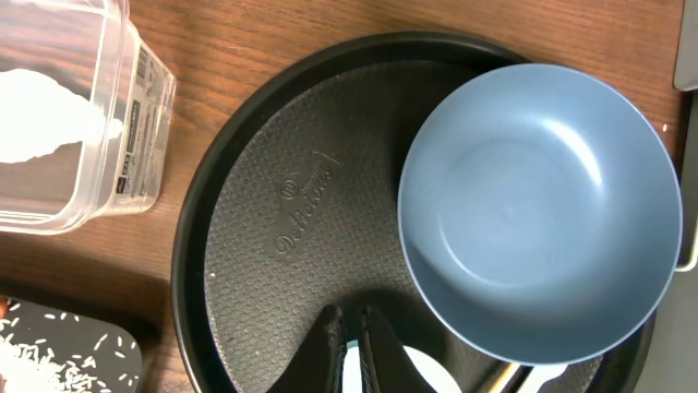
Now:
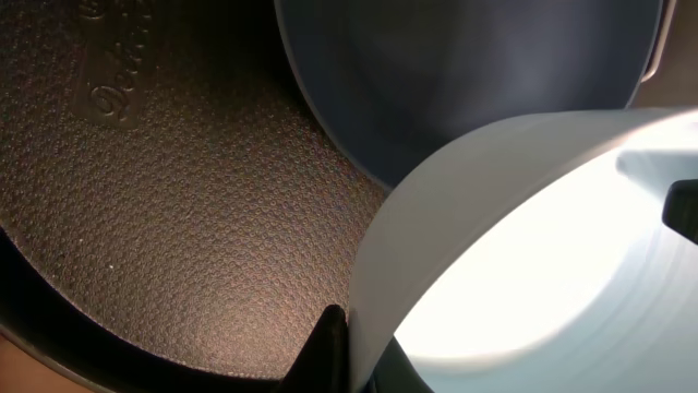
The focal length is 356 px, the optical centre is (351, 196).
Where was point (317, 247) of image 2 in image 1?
hidden
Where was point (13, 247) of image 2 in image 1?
[208, 327]
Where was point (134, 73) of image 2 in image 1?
[302, 230]
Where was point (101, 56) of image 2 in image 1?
[287, 219]
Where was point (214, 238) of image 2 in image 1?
hidden
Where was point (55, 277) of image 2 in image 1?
[223, 352]
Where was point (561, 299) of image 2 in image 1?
out of view
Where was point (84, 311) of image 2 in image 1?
[232, 381]
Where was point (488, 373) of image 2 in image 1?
out of view
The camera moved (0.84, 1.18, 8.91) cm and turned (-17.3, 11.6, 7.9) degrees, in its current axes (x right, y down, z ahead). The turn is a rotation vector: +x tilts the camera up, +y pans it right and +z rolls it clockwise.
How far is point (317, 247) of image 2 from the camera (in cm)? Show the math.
In image 1: hidden, so can't triangulate
Estimated depth ≈ 20.8 cm
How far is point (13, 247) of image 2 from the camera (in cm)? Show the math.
In image 1: (208, 327)
Lens distortion: small
With the camera's turn undone = (208, 327) rotated by (17.3, -11.6, -7.9) degrees = (144, 245)
Shift in x = 144 - 13 = 131 px
Pixels from centre = 144 - 351 = -207 px
Depth = (focal length · move right - pixels from centre · move ahead) / shift = (356 · 0.84 - (-207) · 8.91) / 131 = (299.04 - (-1844.37)) / 131 = 2143.41 / 131 = 16.4 cm
